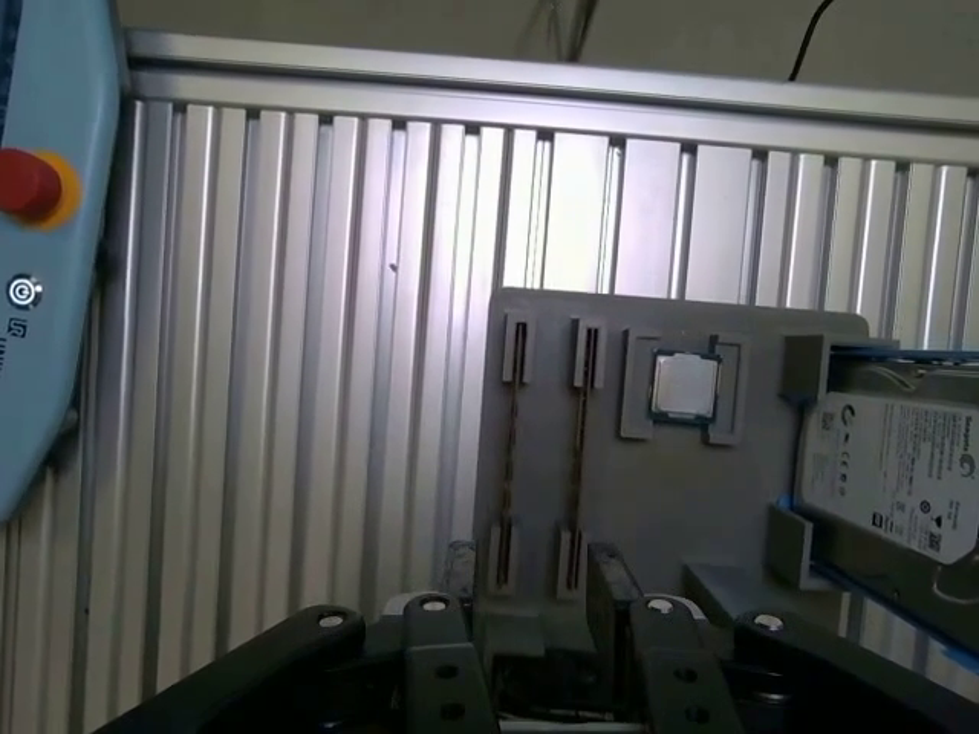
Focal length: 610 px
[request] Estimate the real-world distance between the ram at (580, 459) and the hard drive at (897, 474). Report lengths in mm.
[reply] 142 mm
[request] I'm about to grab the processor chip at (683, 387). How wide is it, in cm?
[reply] 3.4 cm
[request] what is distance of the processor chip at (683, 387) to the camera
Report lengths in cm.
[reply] 31.3 cm
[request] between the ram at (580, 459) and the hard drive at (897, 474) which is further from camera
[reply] the ram
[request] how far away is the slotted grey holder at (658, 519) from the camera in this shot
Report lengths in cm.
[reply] 32.7 cm
